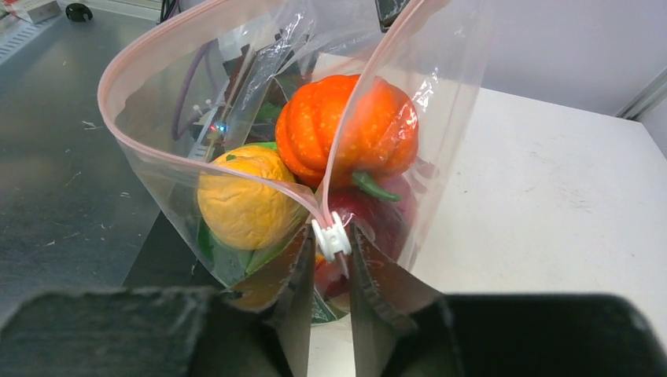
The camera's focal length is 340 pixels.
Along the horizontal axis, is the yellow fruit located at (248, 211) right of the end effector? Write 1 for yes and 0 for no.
0
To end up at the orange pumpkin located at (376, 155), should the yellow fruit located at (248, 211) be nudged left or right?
right
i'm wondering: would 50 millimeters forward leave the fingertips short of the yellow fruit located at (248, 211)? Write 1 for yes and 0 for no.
0
